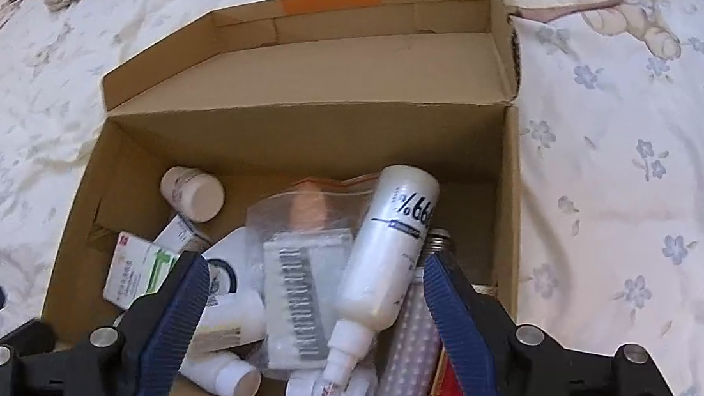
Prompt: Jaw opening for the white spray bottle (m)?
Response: 0.037 m

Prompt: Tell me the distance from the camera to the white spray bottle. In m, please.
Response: 0.207 m

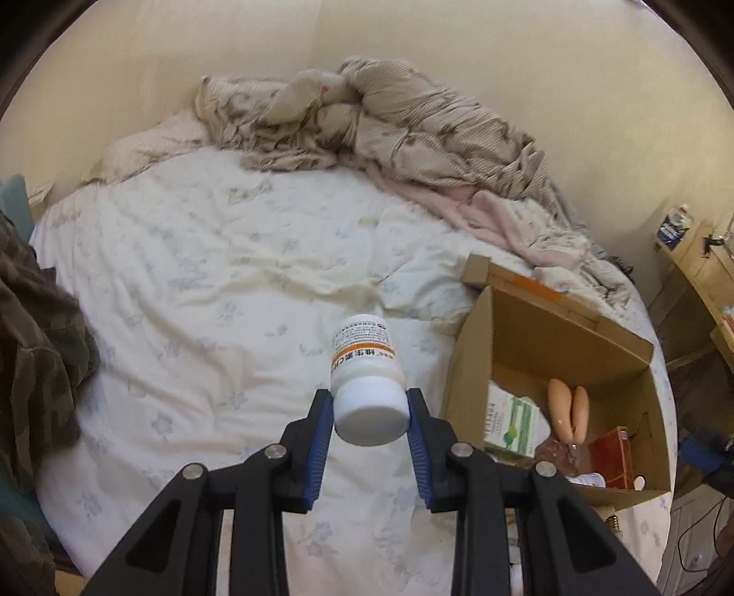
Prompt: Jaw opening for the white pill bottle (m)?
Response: 0.031 m

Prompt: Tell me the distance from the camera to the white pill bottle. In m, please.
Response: 0.116 m

